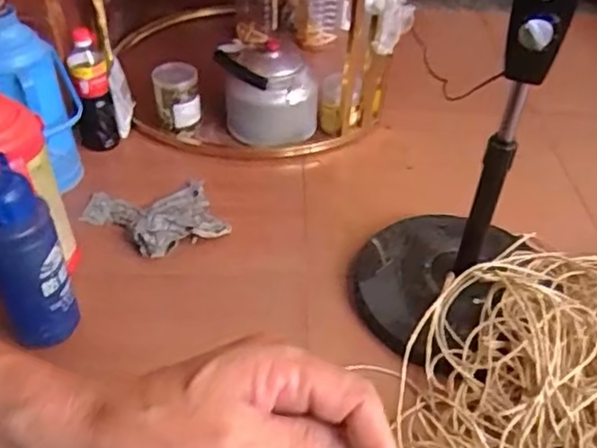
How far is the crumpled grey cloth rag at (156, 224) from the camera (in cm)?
122.4
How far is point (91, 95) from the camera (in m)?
1.24
